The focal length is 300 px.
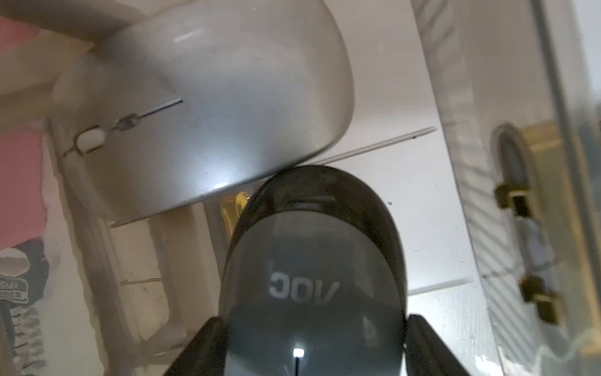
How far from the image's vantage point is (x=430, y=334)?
0.087m

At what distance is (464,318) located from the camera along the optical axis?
0.867ft

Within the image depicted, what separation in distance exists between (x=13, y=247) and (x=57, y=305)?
84 millimetres

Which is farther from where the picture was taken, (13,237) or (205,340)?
(13,237)

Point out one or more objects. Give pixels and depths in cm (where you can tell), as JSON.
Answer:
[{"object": "dark grey mouse", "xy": [313, 301], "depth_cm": 8.8}, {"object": "clear drawer", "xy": [494, 37]}, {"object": "silver mouse", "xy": [217, 99]}]

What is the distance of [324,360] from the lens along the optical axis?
87 millimetres

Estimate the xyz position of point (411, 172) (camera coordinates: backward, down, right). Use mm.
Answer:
(-255, -13, 95)

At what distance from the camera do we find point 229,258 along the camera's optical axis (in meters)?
0.105

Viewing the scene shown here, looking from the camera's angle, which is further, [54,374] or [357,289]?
[54,374]

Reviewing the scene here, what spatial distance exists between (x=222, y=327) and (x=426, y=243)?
212 mm

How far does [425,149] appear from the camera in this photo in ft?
0.818

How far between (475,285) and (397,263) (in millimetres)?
203

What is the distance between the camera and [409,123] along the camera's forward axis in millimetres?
249

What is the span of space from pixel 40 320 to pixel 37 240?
0.304 feet

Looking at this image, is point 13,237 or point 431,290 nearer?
point 431,290

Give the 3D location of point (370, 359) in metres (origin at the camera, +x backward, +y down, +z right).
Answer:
(-0.089, 0.045, 0.020)

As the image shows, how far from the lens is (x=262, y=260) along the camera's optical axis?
0.092 meters

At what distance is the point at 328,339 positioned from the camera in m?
0.087
